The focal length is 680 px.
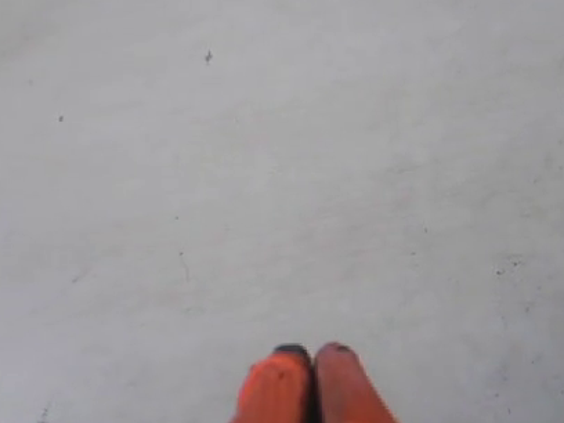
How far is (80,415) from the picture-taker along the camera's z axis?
31.1 centimetres

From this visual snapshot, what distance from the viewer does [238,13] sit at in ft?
1.273

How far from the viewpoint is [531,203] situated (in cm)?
35.5

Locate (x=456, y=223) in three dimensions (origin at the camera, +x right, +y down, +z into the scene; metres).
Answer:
(0.091, 0.006, 0.350)

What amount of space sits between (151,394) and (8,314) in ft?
0.253

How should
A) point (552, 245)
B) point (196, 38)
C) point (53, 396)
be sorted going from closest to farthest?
point (53, 396)
point (552, 245)
point (196, 38)

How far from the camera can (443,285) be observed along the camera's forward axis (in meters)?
0.338

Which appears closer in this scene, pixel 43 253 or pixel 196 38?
pixel 43 253

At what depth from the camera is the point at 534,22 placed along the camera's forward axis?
39.4 cm

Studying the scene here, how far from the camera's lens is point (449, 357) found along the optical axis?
12.82 inches

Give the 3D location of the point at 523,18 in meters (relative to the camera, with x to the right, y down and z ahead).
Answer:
(0.141, -0.113, 0.395)

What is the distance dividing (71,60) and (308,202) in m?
0.150

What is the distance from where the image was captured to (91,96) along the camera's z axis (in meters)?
0.366

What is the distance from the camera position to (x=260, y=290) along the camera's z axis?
0.333 m

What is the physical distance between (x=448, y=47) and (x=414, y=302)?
0.494ft

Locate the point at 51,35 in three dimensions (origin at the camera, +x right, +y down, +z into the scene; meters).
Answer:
(-0.125, -0.096, 0.378)

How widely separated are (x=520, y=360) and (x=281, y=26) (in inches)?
8.64

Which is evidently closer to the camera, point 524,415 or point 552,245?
point 524,415

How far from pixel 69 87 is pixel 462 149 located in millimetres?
212

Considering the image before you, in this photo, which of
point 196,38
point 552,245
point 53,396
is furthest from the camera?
point 196,38

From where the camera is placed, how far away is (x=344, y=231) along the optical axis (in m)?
0.346

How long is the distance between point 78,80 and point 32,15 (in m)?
0.048

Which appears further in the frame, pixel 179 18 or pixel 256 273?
pixel 179 18
